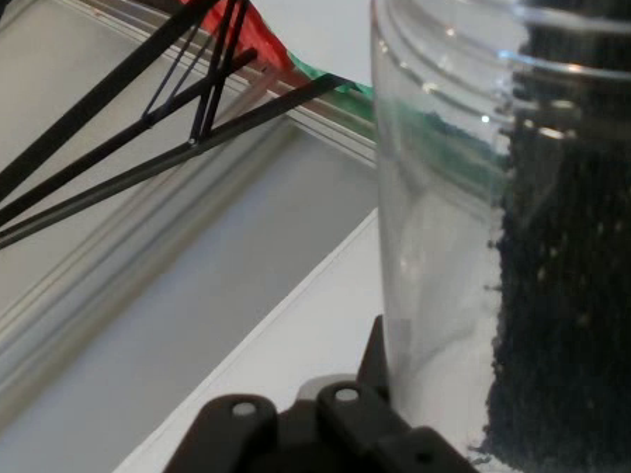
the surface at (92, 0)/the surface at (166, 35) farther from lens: surface at (92, 0)
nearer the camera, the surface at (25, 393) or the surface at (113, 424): surface at (113, 424)
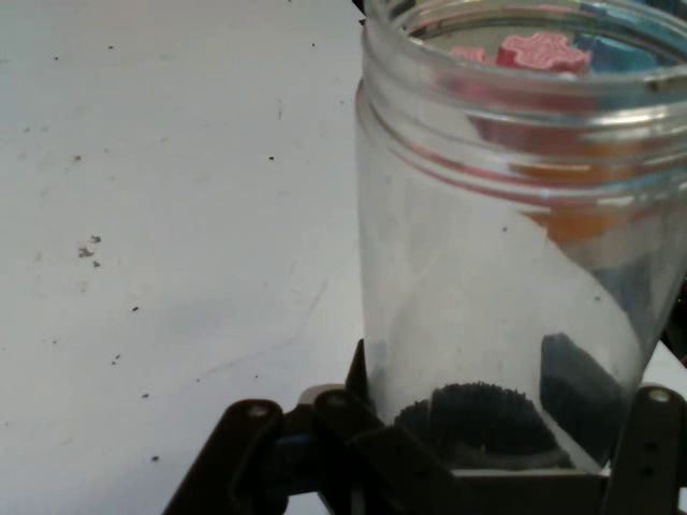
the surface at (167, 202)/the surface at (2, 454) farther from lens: surface at (167, 202)
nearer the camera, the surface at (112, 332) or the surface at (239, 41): surface at (112, 332)
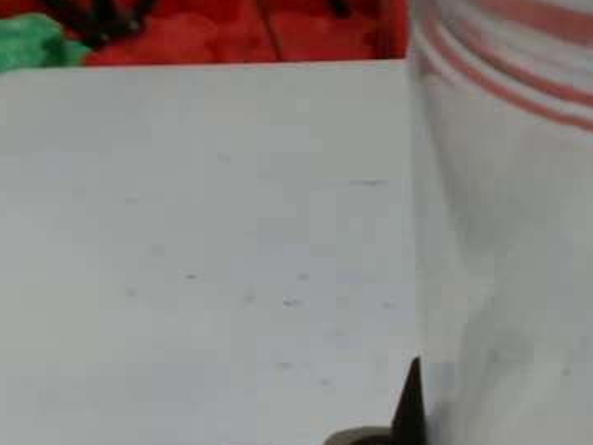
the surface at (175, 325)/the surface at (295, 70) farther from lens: surface at (295, 70)
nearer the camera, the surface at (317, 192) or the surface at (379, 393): surface at (379, 393)
